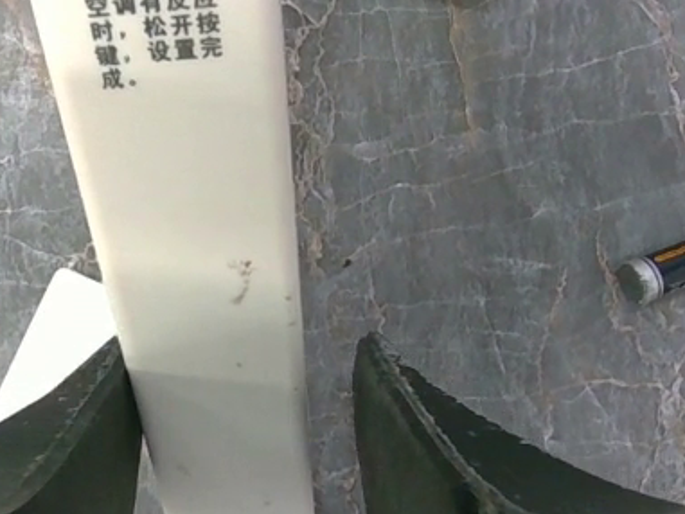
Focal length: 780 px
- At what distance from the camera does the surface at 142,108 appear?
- 9.2cm.
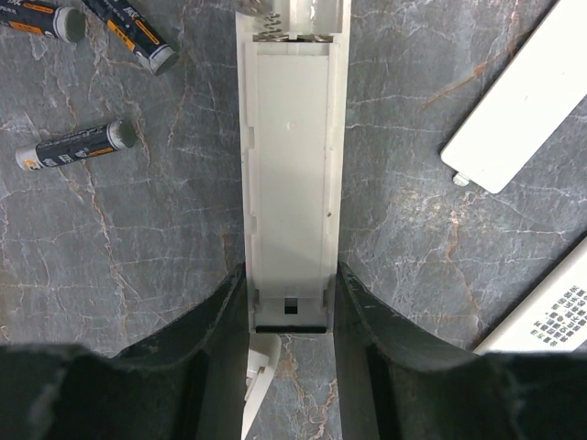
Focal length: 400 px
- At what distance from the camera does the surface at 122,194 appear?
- 15.0cm.
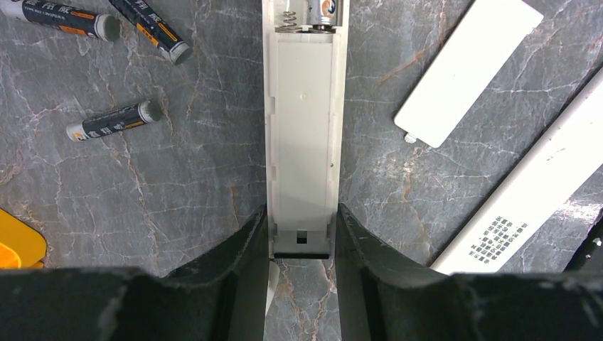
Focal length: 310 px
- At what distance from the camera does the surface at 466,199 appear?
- 14.5cm.
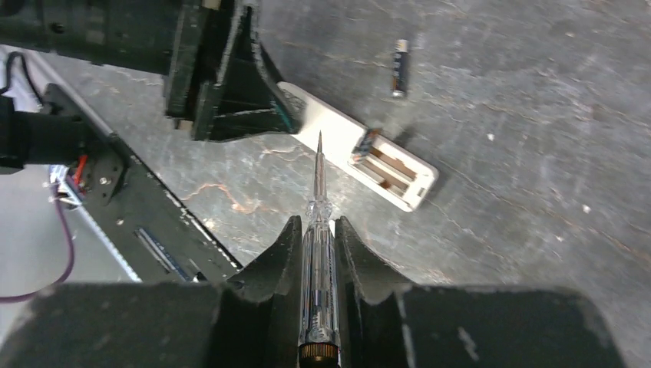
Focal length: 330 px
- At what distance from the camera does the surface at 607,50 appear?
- 19.8cm.
